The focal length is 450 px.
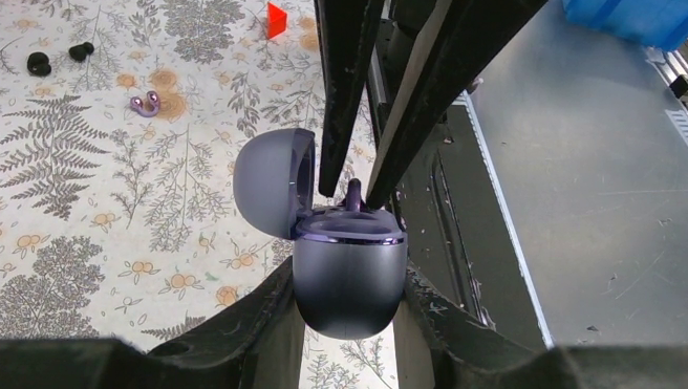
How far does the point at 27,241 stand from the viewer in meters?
0.383

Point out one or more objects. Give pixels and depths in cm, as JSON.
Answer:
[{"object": "lilac earbud", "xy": [147, 105], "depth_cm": 49.5}, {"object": "dark blue-grey charging case", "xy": [349, 281], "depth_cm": 9.8}]

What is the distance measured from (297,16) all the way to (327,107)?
1.875 feet

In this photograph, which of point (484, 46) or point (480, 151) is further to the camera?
point (480, 151)

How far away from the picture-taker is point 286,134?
0.348 feet

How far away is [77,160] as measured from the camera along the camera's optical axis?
0.439 metres

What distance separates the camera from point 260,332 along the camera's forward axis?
83 millimetres

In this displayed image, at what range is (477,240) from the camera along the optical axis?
0.467 metres

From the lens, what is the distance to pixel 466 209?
19.27 inches

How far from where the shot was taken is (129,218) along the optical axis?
0.413m

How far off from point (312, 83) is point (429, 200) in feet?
0.690

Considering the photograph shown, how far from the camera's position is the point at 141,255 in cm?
39.5

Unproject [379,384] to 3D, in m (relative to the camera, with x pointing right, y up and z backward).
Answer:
(0.029, -0.157, -0.367)

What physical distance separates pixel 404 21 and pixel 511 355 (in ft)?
1.641

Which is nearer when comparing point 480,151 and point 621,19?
point 480,151

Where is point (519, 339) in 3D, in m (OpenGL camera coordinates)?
(0.164, -0.135, -0.409)

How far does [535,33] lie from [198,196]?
60.1cm

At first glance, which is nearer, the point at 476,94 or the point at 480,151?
the point at 480,151
